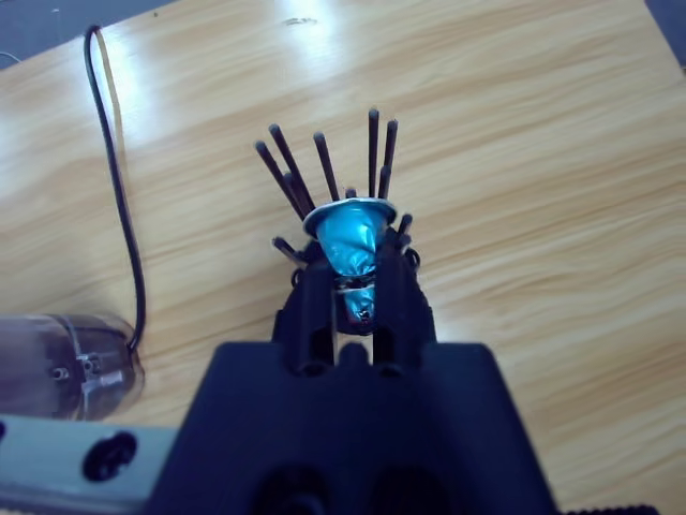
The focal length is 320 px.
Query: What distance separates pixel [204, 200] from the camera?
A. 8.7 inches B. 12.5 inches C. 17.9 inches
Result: B
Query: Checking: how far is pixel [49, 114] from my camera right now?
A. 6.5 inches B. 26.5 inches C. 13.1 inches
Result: C
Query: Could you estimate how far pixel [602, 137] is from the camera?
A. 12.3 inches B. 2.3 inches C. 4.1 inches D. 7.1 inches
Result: A
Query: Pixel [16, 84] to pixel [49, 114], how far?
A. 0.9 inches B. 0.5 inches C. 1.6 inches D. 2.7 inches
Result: D
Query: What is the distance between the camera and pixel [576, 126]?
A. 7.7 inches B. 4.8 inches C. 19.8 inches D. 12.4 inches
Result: D
